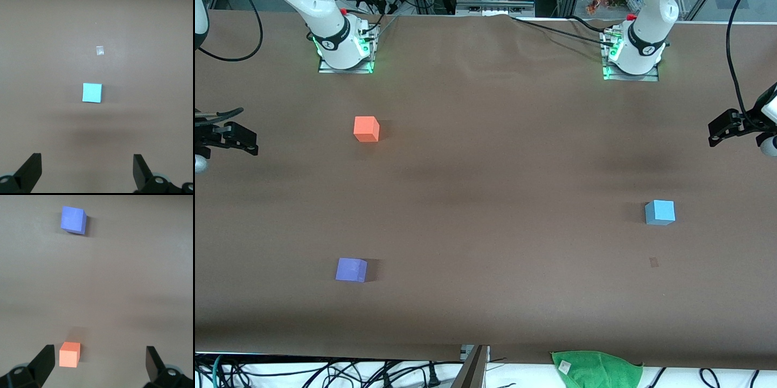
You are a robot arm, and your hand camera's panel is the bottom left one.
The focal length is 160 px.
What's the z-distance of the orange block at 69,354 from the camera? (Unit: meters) Roughly 0.536 meters.
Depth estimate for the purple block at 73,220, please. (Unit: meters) It's roughly 0.442 meters from the lens.
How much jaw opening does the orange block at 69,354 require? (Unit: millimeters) Around 74 millimeters, I'd say.
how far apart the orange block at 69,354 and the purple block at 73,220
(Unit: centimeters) My estimate is 43.4 centimeters.
